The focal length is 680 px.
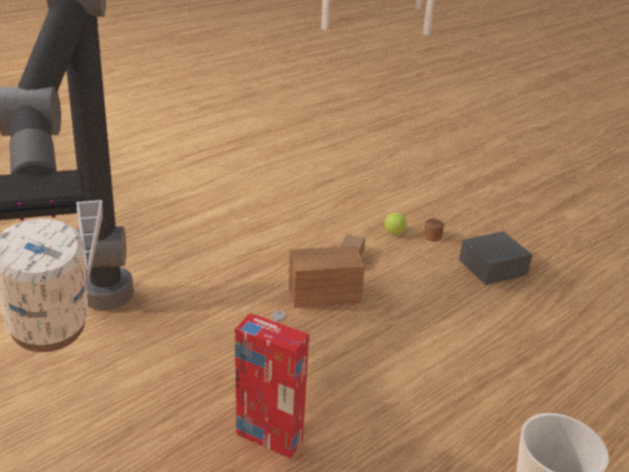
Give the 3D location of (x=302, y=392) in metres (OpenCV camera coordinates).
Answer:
(-0.014, 0.190, 0.824)

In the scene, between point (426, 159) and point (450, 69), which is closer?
point (426, 159)

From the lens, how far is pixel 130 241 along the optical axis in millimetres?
1249

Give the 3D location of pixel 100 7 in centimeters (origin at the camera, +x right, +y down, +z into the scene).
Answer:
(-29.0, -30.9, 90.0)

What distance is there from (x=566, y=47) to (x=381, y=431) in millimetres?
1976

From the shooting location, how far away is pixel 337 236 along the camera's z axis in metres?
1.302

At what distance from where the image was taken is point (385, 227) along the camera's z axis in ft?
4.286

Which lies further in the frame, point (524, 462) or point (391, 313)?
point (391, 313)

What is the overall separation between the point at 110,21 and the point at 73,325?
6.782 ft

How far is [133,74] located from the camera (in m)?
2.014

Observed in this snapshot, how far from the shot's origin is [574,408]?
0.957 m

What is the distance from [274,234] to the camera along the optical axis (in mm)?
1296

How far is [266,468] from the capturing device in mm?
841

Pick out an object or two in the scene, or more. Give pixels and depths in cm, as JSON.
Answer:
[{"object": "block", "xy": [326, 276], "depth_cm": 108.7}, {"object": "cylinder", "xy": [434, 230], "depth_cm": 128.8}, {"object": "box", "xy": [495, 257], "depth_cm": 118.4}]

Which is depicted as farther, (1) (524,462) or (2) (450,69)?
(2) (450,69)

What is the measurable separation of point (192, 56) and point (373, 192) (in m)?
1.020

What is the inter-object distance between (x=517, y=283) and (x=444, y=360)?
10.31 inches

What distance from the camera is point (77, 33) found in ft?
2.938
